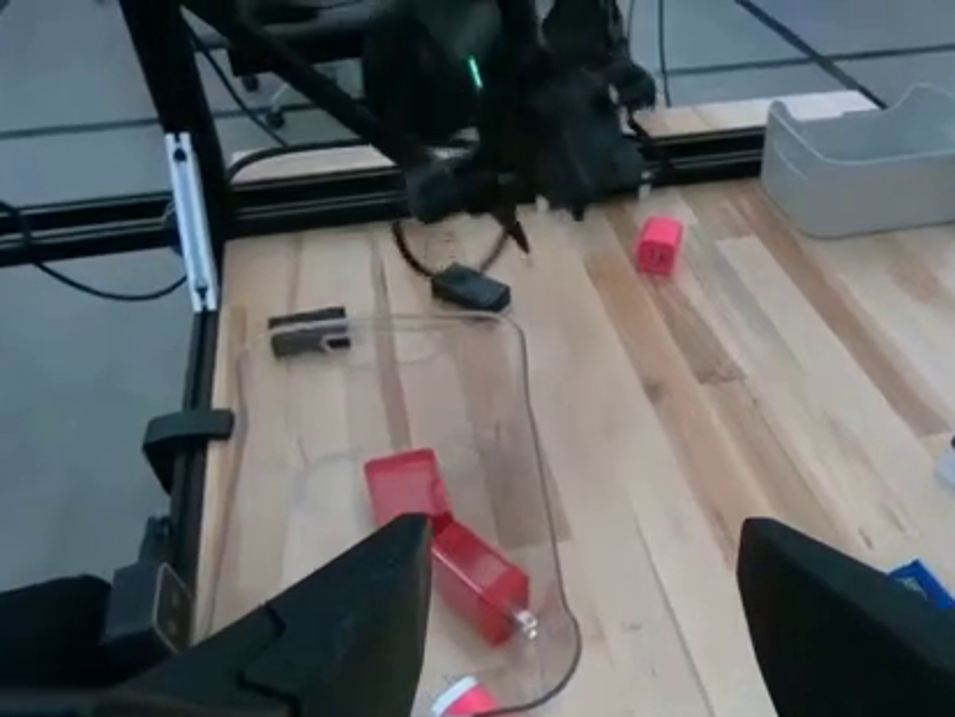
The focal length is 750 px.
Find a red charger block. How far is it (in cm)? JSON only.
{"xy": [663, 229], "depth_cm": 67.2}
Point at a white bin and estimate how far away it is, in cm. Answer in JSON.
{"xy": [873, 171], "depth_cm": 66.5}
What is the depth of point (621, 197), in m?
0.78
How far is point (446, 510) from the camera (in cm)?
45.7
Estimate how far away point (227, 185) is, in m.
0.70
